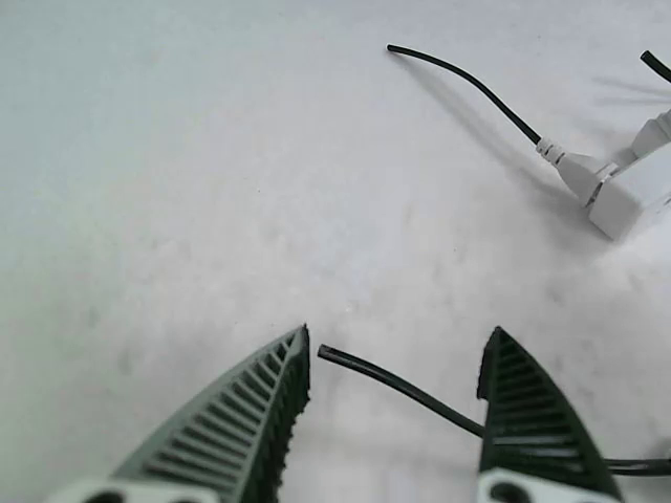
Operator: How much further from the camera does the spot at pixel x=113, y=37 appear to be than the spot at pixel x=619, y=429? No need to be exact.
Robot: Around 0.15 m
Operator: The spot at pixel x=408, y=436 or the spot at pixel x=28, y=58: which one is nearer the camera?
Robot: The spot at pixel x=408, y=436
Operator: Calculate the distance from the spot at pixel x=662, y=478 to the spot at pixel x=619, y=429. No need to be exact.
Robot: Around 0.02 m
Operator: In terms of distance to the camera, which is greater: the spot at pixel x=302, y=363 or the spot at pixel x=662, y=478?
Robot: The spot at pixel x=662, y=478
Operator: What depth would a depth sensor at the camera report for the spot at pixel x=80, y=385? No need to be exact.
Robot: Around 0.19 m
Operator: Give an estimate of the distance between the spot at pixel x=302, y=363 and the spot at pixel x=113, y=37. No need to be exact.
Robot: Around 0.31 m
